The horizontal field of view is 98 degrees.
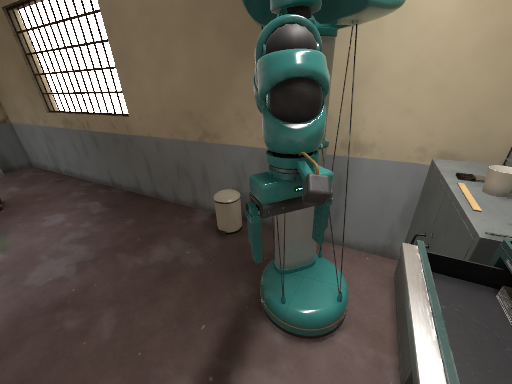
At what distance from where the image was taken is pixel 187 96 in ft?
6.613

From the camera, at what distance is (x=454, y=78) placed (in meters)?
1.199

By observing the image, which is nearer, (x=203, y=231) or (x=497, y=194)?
(x=497, y=194)

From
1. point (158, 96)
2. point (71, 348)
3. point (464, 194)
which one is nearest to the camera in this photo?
point (464, 194)

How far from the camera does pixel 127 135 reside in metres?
2.619

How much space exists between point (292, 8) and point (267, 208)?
660 millimetres

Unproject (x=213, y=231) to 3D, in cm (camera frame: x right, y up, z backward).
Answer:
(-41.7, -38.8, -219.5)

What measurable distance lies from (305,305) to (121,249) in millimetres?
1669

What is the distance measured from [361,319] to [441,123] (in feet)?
4.103

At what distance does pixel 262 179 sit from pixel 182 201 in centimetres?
254.2

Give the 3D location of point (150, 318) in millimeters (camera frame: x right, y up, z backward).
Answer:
(-661, -793, -1401)

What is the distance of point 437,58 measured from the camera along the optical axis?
3.927ft

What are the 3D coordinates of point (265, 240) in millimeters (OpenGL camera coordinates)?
(87, -444, -2045)

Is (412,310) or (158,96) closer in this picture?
(412,310)

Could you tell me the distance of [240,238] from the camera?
2083mm

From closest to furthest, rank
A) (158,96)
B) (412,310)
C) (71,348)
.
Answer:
(412,310)
(71,348)
(158,96)

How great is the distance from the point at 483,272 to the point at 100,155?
3731 mm

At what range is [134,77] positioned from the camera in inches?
86.74

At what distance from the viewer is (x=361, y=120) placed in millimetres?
1477

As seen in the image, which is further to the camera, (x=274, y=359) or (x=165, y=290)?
(x=165, y=290)

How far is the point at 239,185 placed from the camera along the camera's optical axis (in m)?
2.173

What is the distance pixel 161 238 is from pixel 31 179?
3184 mm

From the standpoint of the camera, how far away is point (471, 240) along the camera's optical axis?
667 millimetres
